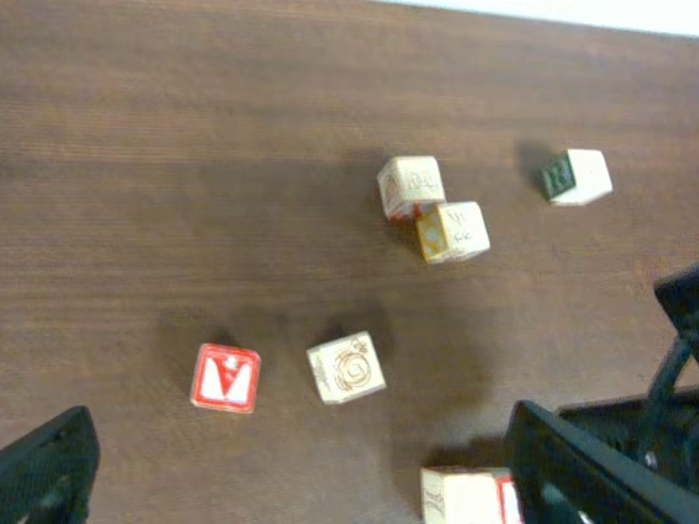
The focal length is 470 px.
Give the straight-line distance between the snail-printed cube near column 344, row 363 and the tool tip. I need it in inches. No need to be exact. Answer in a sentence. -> The Euclidean distance from the gripper fingertips to the snail-printed cube near column 344, row 363 is 7 inches.
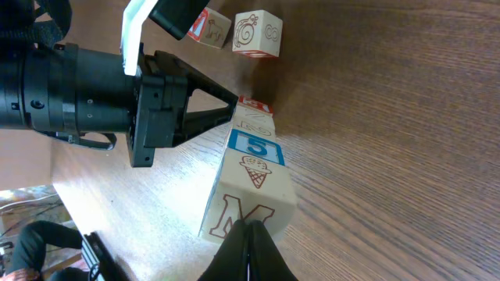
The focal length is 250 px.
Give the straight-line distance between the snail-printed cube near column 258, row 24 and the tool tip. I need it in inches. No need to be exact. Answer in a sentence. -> The Euclidean distance from the gripper fingertips to the snail-printed cube near column 258, row 24 is 6 inches.
